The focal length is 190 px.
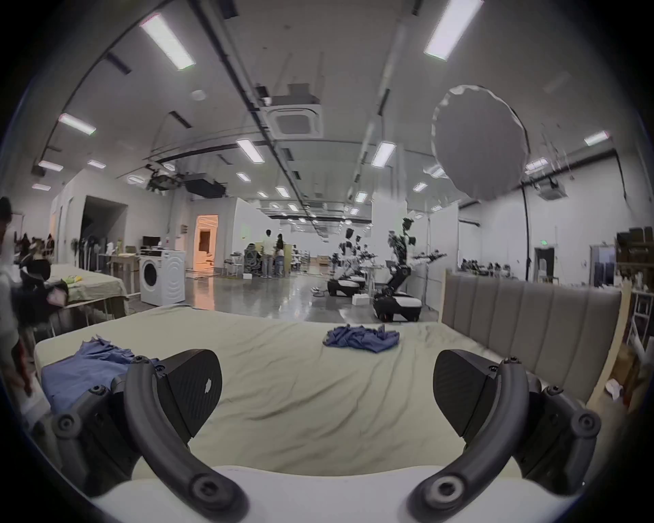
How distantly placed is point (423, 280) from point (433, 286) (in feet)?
1.314

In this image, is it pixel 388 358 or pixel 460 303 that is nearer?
pixel 388 358

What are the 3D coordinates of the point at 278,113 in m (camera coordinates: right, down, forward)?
(-0.822, -2.534, 2.610)

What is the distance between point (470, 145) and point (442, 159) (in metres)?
0.322

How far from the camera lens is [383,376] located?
54.3 cm

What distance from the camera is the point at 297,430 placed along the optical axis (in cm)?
32.2

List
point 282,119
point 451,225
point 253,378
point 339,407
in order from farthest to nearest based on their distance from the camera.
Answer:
1. point 282,119
2. point 451,225
3. point 253,378
4. point 339,407

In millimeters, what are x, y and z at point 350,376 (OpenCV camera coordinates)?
(76, 369, 551)

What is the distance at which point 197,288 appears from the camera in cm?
414.2

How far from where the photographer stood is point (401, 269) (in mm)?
2694

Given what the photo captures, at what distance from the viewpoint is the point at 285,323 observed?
3.471 feet

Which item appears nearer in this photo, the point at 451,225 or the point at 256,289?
the point at 451,225

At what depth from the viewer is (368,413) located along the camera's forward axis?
1.240 ft

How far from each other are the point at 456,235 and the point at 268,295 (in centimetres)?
359.0

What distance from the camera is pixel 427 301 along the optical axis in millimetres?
3306

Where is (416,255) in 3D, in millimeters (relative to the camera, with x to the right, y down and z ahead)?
(1232, -92, 2496)

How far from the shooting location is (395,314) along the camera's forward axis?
258.4 centimetres

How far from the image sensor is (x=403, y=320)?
239.5cm

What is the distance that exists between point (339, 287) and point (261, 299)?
1676 mm

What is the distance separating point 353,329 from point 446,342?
44.5 cm

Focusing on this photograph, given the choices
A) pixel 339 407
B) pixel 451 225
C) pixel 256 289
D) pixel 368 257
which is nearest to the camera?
pixel 339 407

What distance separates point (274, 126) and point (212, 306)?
11.239 feet

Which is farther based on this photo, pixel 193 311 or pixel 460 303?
pixel 193 311
